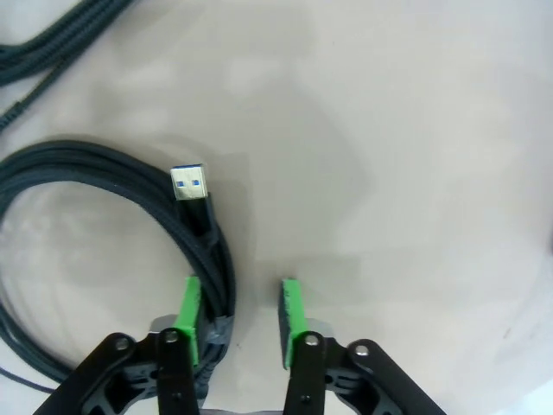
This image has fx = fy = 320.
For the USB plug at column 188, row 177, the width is 0.013 meters.
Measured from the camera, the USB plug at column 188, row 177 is 0.120 meters away.
